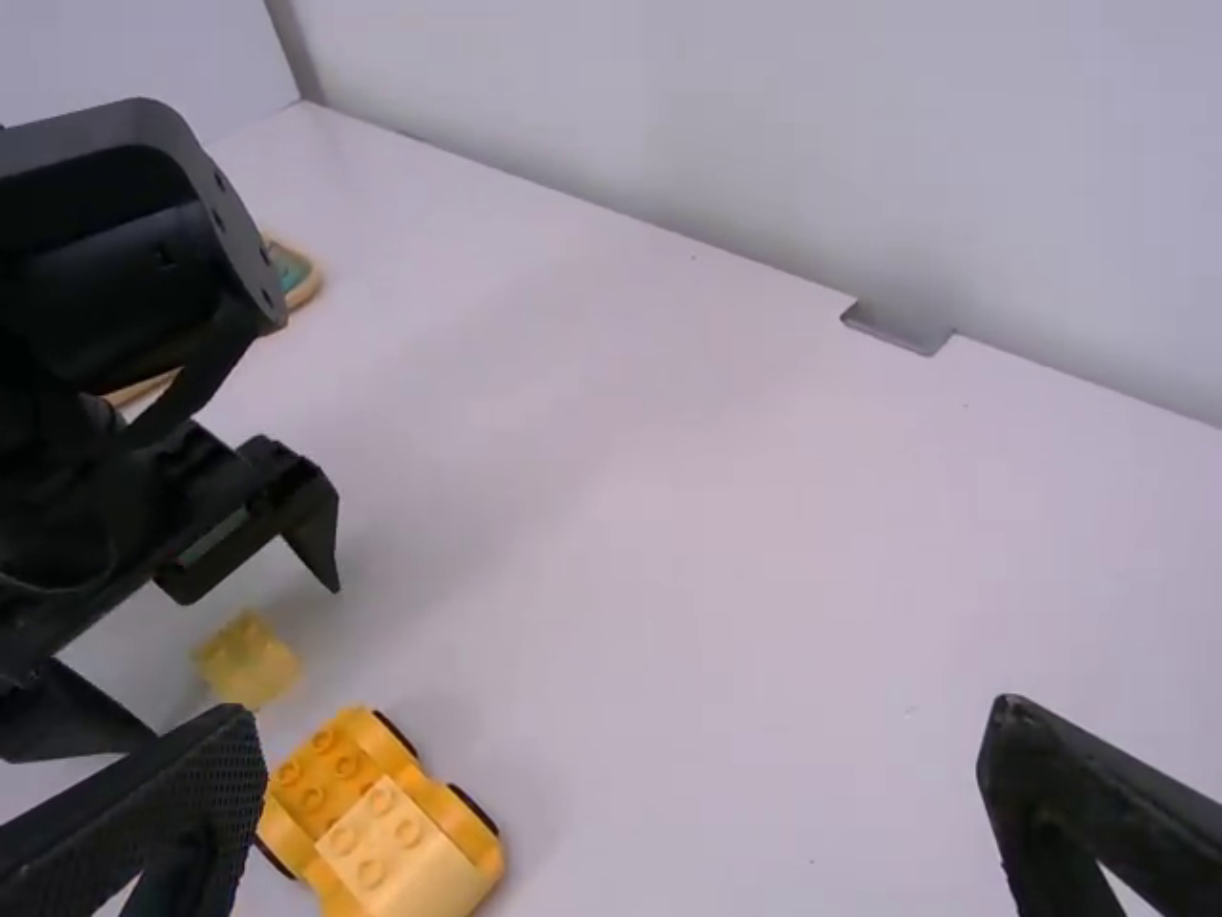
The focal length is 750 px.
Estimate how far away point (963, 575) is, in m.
0.344
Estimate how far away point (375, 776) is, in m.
0.283
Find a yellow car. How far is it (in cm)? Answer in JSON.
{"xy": [388, 841], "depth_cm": 25.1}
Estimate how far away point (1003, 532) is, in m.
0.358
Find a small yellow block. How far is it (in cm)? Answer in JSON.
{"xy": [243, 660], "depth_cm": 32.6}
